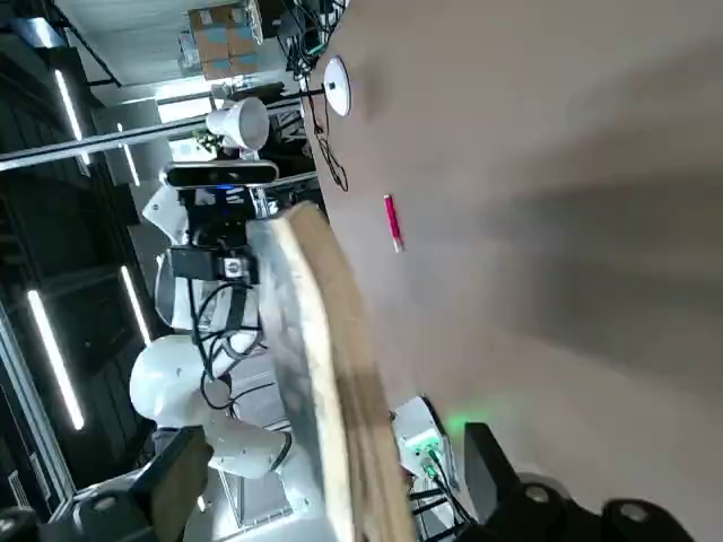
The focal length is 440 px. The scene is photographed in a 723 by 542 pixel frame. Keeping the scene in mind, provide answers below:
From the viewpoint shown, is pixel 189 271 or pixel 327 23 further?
pixel 327 23

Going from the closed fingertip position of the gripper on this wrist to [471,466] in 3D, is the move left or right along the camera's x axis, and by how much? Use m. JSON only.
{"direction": "right", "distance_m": 0.040}

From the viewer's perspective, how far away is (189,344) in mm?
752

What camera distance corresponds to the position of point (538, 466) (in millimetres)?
662

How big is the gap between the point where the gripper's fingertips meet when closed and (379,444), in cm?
6.6

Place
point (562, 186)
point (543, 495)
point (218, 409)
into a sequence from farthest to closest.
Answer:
point (218, 409), point (562, 186), point (543, 495)

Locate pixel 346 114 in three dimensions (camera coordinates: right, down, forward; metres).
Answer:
(-0.043, -0.403, 1.111)

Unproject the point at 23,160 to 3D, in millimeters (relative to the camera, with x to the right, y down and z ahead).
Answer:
(-1049, -346, 1339)

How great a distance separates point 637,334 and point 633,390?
66 mm

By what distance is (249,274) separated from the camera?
1.170 ft

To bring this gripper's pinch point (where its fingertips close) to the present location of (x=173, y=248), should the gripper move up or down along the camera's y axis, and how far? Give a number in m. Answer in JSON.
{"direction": "up", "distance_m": 0.077}

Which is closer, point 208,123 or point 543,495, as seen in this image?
point 543,495

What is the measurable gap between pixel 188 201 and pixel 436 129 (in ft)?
1.354

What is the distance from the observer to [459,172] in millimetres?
661

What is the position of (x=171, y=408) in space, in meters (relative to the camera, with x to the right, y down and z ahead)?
(-0.339, 0.239, 0.768)

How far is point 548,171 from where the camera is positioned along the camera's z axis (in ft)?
1.565

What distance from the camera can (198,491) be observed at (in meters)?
0.135

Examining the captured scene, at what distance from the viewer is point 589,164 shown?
42.1cm

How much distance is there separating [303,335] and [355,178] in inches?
39.68

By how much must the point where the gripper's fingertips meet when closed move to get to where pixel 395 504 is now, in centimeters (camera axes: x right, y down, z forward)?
(2.4, 5.6, 5.2)

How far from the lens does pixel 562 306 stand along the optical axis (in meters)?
0.512

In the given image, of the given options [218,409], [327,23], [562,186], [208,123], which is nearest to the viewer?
[562,186]

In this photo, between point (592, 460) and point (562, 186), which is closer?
point (562, 186)

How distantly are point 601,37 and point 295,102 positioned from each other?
1288mm

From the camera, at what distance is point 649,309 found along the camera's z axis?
1.309 ft

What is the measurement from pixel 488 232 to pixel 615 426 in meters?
0.288

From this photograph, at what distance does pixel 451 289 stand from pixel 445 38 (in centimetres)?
40.7
